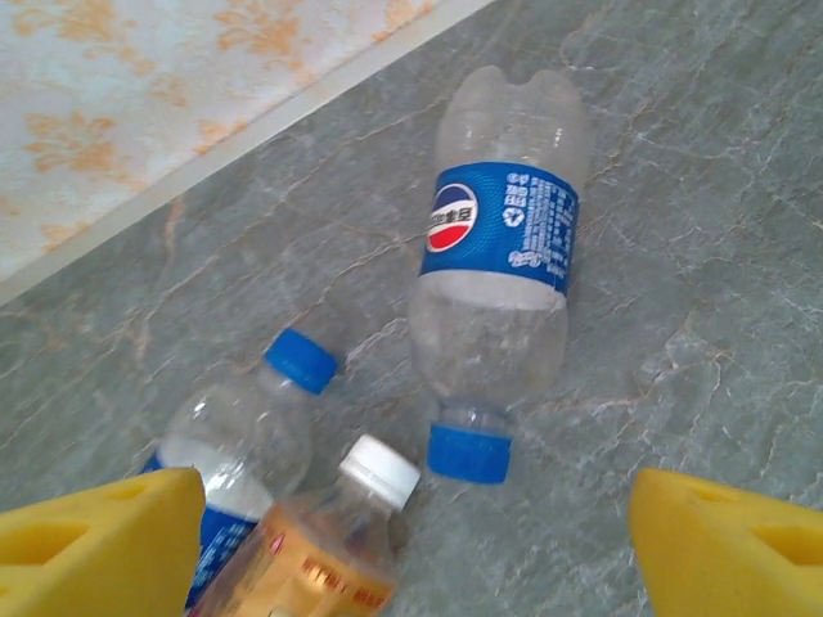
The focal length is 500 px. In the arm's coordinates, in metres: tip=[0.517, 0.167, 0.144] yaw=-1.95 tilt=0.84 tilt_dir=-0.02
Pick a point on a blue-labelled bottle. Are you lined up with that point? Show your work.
Blue-labelled bottle: pixel (495, 302)
Where the gripper would land if lowered straight down: (529, 481)
Gap right in the image ~ 0.001 m
Gap up in the image ~ 0.060 m
Image right, in the arm's axes = (cos(yaw), sin(yaw)) = (cos(-1.95), sin(-1.95)) = (-0.370, -0.929)
Image up, in the arm's axes = (-sin(yaw), cos(yaw)) = (0.929, -0.370)
Move = gap right * image right + gap up * image up = 0.001 * (-0.370, -0.929) + 0.060 * (0.929, -0.370) = (0.055, -0.023) m
New position = tip + move = (0.517, 0.167) + (0.055, -0.023) = (0.572, 0.144) m
Distance to move = sqrt(0.055**2 + (-0.023)**2) = 0.060 m
Lined up (within 0.02 m)? 0.060 >= 0.02, so no
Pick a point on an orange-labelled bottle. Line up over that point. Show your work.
Orange-labelled bottle: pixel (323, 559)
Where the gripper would land if lowered straight down: (529, 481)
Gap right in the image ~ -0.062 m
Gap up in the image ~ -0.025 m
Image right, in the arm's axes = (cos(yaw), sin(yaw)) = (cos(-1.95), sin(-1.95)) = (-0.370, -0.929)
Image up, in the arm's axes = (-sin(yaw), cos(yaw)) = (0.929, -0.370)
Move = gap right * image right + gap up * image up = -0.062 * (-0.370, -0.929) + (-0.025) * (0.929, -0.370) = (0.000, 0.067) m
New position = tip + move = (0.517, 0.167) + (0.000, 0.067) = (0.517, 0.234) m
Distance to move = sqrt(0.000**2 + 0.067**2) = 0.067 m
Already lined up (within 0.02 m)? 0.067 >= 0.02, so no
